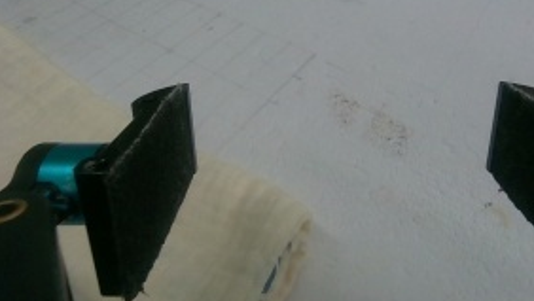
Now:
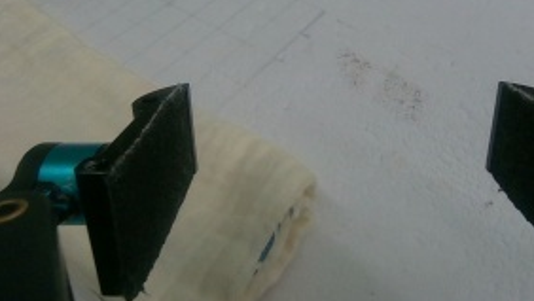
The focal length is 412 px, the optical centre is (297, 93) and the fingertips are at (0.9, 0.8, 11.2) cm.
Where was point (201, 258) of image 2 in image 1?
[210, 292]
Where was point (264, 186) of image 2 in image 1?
[264, 223]
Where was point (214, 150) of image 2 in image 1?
[217, 190]
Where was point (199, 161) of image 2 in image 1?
[203, 200]
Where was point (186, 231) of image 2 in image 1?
[195, 268]
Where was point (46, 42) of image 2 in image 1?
[56, 92]
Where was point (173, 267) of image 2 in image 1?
out of view
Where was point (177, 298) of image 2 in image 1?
out of view
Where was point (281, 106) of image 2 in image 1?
[277, 146]
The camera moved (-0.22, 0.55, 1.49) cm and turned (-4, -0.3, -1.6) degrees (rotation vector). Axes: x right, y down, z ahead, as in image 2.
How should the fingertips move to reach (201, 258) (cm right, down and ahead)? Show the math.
In image 1: (210, 292)
Lens distortion: small
With the camera's turn undone = (210, 292) rotated by (4, 0.3, 1.6) degrees = (210, 255)
Shift in x = 210 - 201 = 9 px, too small to triangulate
Estimated depth ≈ 13.3 cm
Right of the camera = (x - centre x) × depth / focal length = (201 - 297) × 13.3 / 412 = -3.1 cm
Down from the camera = (y - centre y) × depth / focal length = (258 - 93) × 13.3 / 412 = 5.3 cm
Offset = (right, down, depth) - fingertips = (-3.1, 5.3, 13.3) - (0.9, 0.8, 11.2) = (-4.0, 4.5, 2.1) cm
Between the fingers? no
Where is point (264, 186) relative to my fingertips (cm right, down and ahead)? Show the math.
In image 1: (264, 223)
Lens distortion: small
With the camera's turn undone = (264, 223) rotated by (4, 0.3, 1.6) degrees = (264, 191)
Shift in y = 191 - 186 = 5 px, too small to triangulate
Estimated depth ≈ 14.3 cm
Right of the camera = (x - centre x) × depth / focal length = (264 - 297) × 14.3 / 412 = -1.1 cm
Down from the camera = (y - centre y) × depth / focal length = (186 - 93) × 14.3 / 412 = 3.2 cm
Offset = (right, down, depth) - fingertips = (-1.1, 3.2, 14.3) - (0.9, 0.8, 11.2) = (-2.0, 2.4, 3.1) cm
Between the fingers? no
